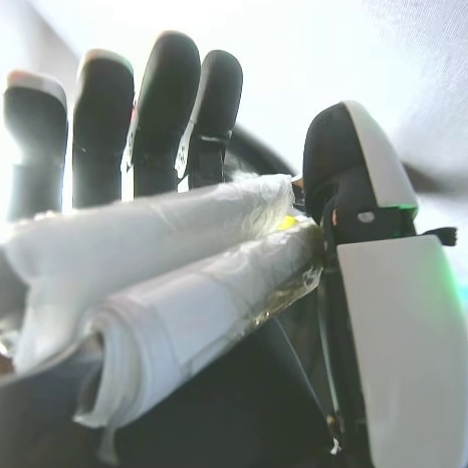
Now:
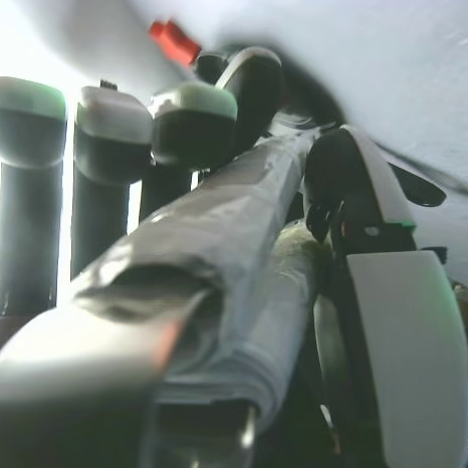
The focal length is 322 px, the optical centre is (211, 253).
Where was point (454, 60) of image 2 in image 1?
[389, 136]
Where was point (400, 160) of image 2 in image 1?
hidden
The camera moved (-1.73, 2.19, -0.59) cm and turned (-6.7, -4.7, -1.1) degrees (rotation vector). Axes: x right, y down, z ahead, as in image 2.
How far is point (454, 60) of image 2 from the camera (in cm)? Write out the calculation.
In image 1: (389, 136)
Lens distortion: too large to triangulate
Estimated depth: about 16.6 cm
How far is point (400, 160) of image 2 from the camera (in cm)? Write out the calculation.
In image 1: hidden, so can't triangulate
Estimated depth: about 30.9 cm
